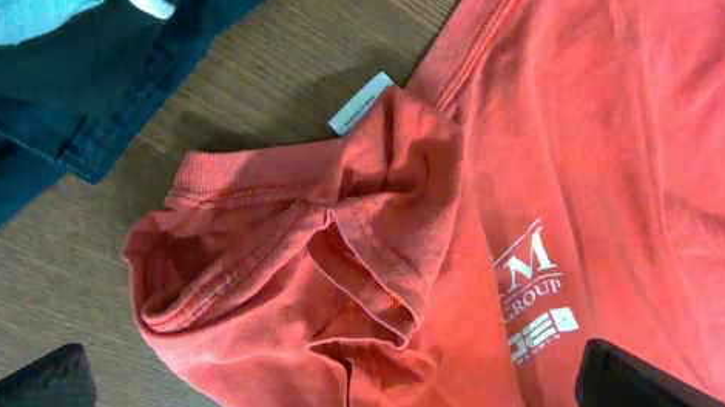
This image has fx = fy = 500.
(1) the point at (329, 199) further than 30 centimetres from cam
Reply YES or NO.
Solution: NO
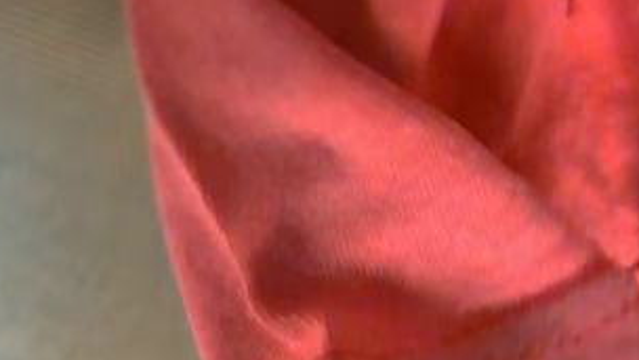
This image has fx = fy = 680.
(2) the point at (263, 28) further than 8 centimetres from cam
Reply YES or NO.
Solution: YES
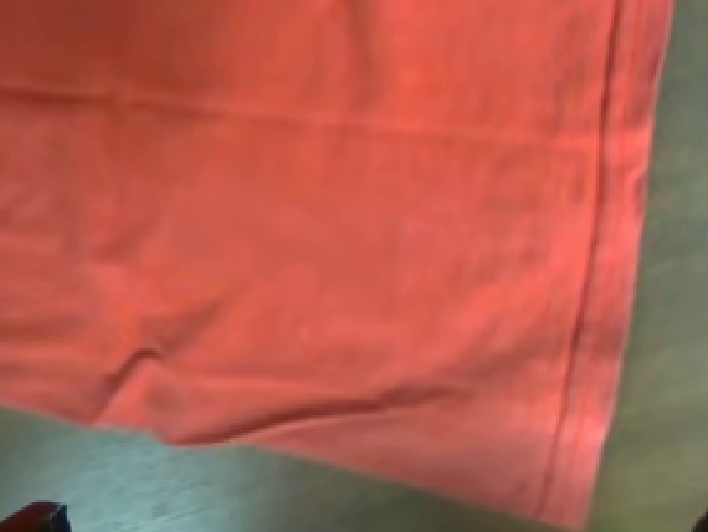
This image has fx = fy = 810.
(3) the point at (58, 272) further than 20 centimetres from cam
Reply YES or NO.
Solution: YES
